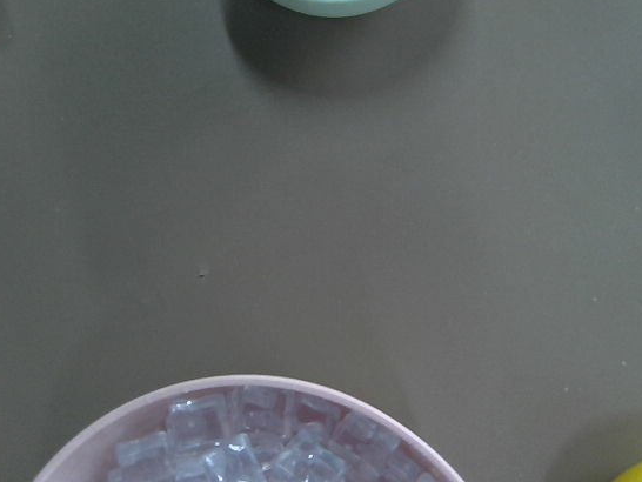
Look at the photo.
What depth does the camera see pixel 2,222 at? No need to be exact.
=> 31 cm
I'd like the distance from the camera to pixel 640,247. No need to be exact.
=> 29 cm
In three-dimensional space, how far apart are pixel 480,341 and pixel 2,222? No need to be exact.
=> 28 cm
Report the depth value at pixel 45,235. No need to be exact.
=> 31 cm
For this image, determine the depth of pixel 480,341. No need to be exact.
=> 29 cm
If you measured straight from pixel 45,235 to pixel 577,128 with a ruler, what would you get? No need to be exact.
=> 30 cm
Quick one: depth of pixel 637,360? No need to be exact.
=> 29 cm
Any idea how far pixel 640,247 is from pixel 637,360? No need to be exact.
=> 6 cm
